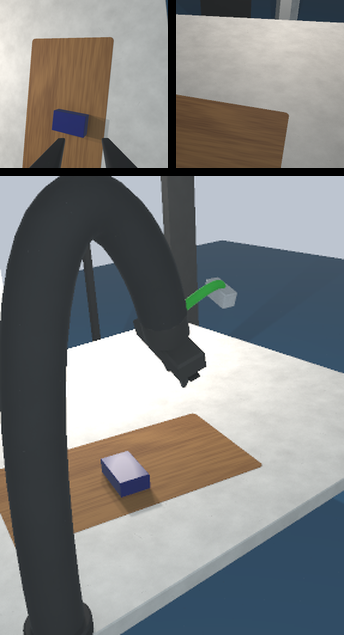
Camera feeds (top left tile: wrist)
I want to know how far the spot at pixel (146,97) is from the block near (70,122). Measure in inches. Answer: 8.3
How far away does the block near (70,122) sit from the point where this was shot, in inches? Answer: 14.1
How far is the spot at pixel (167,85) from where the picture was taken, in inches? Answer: 12.2
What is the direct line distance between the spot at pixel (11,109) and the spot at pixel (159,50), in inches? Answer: 19.6
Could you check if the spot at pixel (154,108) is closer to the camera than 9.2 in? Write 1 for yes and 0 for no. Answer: 0
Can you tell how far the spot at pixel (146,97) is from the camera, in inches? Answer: 12.8
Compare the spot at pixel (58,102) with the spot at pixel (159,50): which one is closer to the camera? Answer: spot at pixel (159,50)
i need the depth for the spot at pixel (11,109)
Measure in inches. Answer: 18.4
